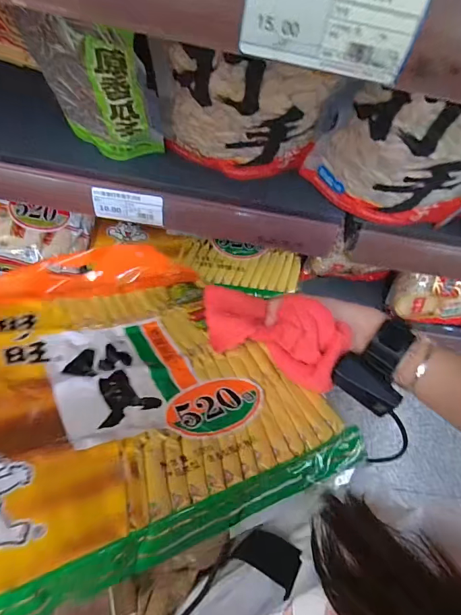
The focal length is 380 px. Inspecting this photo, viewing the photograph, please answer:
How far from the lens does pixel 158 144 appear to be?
1.323 ft

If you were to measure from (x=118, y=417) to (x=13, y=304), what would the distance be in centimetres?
20.5

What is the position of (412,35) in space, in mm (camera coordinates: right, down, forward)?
(83, -124, 174)

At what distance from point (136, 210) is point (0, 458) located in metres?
0.277

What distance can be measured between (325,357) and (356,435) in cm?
8.6

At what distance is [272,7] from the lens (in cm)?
17.1

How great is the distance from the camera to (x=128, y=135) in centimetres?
37.8

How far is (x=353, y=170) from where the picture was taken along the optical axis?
0.378m

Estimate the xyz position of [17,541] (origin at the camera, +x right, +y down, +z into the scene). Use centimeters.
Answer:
(-13.0, 14.2, 23.2)

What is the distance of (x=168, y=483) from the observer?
11.61 inches

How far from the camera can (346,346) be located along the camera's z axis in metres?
0.392

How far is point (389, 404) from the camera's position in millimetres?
372

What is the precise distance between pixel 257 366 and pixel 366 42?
1.036 feet

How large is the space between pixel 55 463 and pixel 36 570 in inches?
2.87

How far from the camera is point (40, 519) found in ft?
0.806

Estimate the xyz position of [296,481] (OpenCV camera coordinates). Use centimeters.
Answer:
(6.0, 15.8, 34.6)

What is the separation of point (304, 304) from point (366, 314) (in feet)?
0.246

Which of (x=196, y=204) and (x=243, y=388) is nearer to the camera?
(x=243, y=388)

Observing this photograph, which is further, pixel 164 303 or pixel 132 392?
pixel 164 303

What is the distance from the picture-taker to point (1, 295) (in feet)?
1.480

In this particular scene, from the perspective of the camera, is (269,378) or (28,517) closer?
(28,517)

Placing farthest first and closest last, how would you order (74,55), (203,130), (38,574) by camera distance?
(203,130), (74,55), (38,574)

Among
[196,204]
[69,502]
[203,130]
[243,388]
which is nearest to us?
[69,502]
